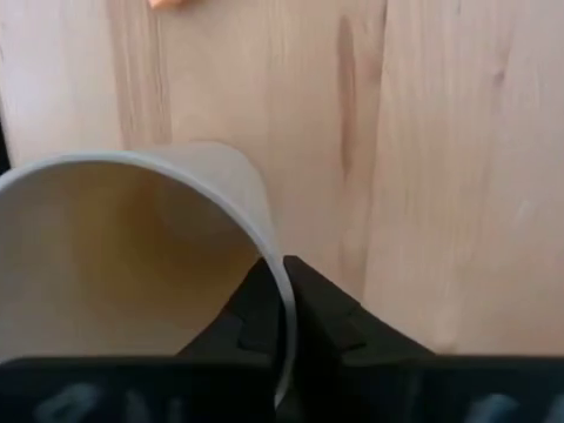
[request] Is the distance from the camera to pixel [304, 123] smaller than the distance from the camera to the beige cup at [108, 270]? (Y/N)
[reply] N.
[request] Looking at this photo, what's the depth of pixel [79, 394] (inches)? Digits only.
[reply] 1.2
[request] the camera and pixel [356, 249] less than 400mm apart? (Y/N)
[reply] Y.
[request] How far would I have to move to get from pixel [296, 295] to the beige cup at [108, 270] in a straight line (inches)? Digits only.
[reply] 3.4
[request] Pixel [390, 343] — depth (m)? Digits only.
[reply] 0.063
